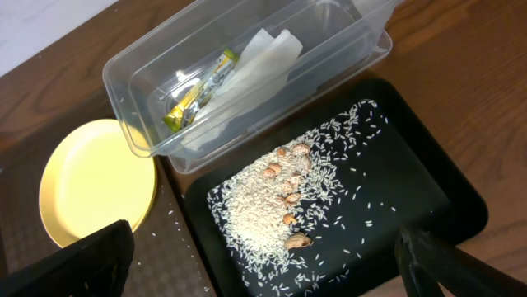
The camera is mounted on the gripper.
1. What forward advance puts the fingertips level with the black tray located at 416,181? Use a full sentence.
The forward offset of the black tray located at 416,181 from the gripper's fingertips along the gripper's pointing direction is 184 millimeters.
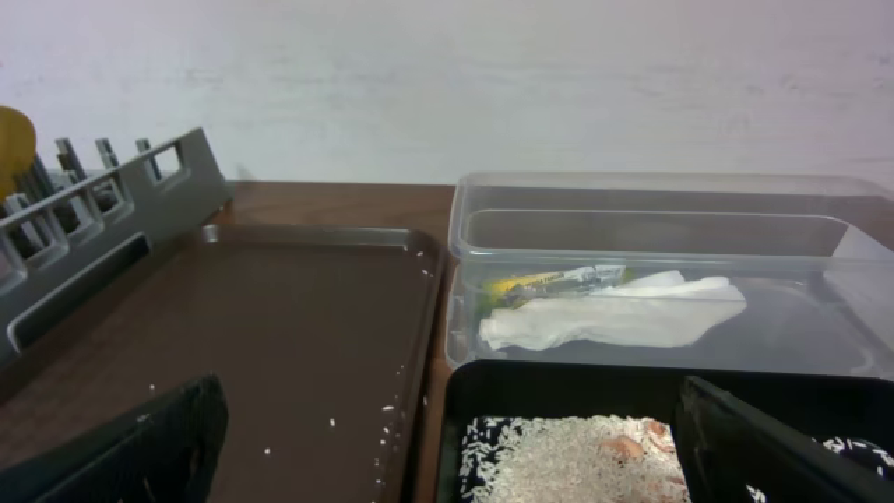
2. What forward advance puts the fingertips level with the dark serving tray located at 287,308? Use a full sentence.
The forward offset of the dark serving tray located at 287,308 from the gripper's fingertips along the gripper's pointing direction is 263 millimeters.
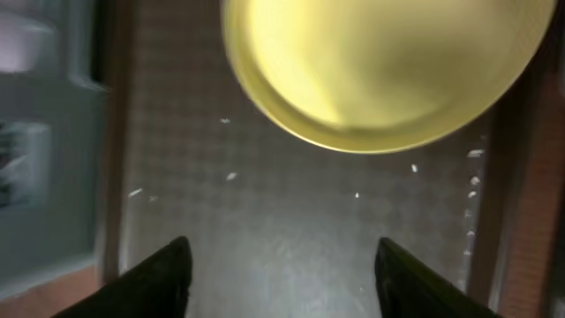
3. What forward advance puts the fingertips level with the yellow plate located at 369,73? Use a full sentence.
The forward offset of the yellow plate located at 369,73 from the gripper's fingertips along the gripper's pointing direction is 123 millimeters.
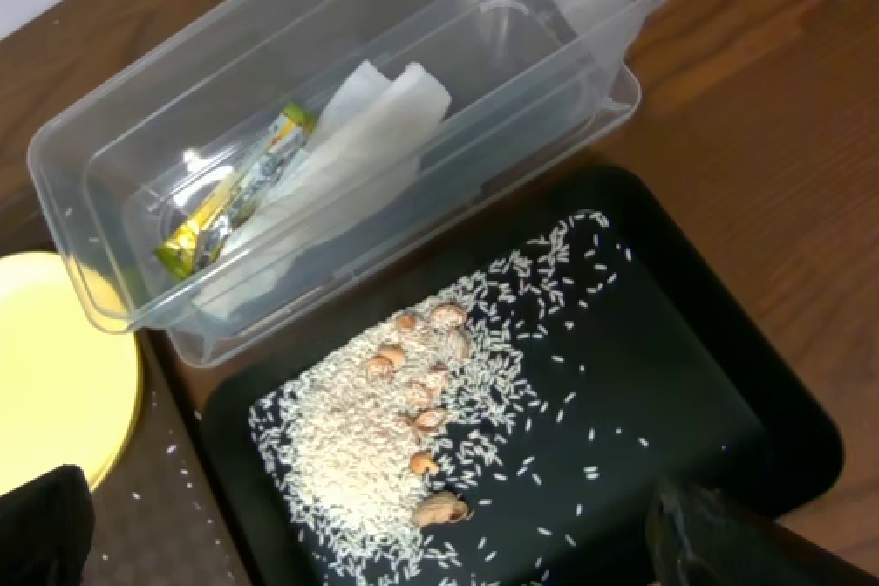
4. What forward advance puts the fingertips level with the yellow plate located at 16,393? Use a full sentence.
The forward offset of the yellow plate located at 16,393 from the gripper's fingertips along the gripper's pointing direction is 252 millimeters.
